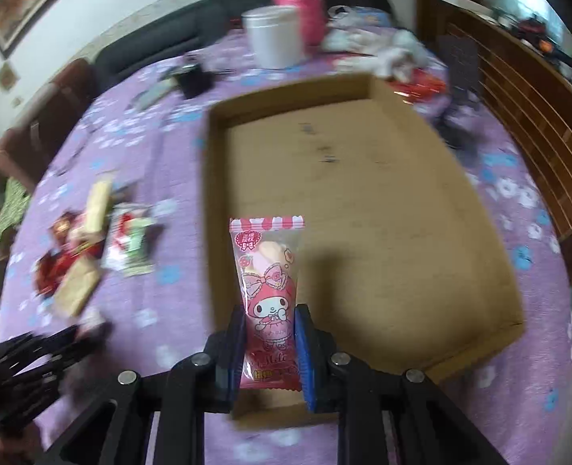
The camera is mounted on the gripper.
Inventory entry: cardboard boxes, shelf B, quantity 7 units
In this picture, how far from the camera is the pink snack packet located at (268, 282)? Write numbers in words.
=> twelve centimetres
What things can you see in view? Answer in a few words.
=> Snack packets, cardboard box, white container, patterned tablecloth, gripper
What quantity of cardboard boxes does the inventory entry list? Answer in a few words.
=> 7 units
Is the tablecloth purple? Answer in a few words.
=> Yes, it is purple.
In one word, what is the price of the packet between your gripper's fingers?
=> Unknown
